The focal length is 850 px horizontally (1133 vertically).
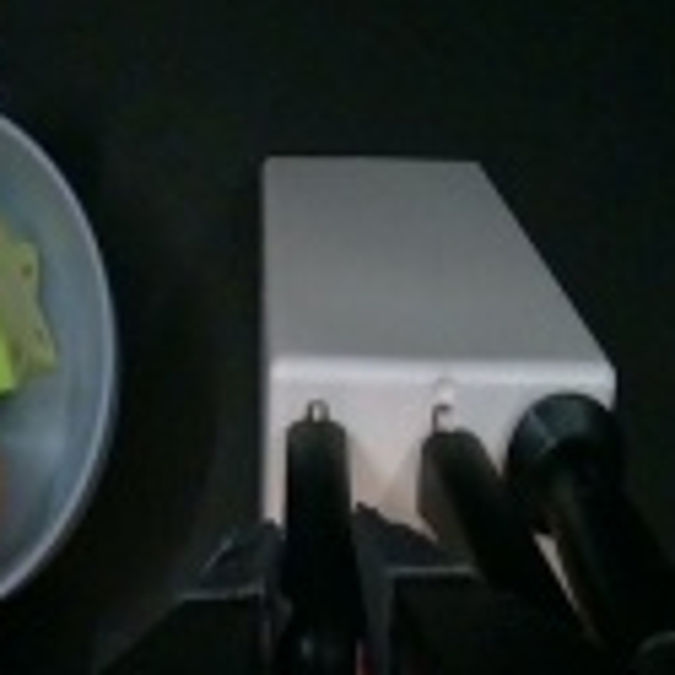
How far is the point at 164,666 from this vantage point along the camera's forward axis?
3.67 inches

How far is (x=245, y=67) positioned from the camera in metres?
0.288

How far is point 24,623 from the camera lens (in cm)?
25.7

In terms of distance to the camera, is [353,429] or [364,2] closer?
[353,429]

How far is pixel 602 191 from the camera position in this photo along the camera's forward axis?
29.3 cm

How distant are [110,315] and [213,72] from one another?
9.0 centimetres

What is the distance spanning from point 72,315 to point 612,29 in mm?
192

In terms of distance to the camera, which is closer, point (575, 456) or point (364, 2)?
point (575, 456)

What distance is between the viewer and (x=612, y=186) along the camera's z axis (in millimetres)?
293

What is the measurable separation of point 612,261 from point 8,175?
191 millimetres

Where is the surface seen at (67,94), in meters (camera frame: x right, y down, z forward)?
(-0.089, -0.060, 0.281)

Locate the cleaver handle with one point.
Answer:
[321,472]

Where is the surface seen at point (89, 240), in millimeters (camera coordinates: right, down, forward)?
(-66, -19, 224)

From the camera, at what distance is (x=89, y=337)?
0.248 meters

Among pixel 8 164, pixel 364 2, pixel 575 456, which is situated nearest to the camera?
pixel 575 456

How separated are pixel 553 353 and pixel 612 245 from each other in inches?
5.28

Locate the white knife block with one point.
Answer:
(429, 299)

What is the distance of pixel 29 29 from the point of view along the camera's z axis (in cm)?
28.3

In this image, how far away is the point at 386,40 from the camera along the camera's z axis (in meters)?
0.293
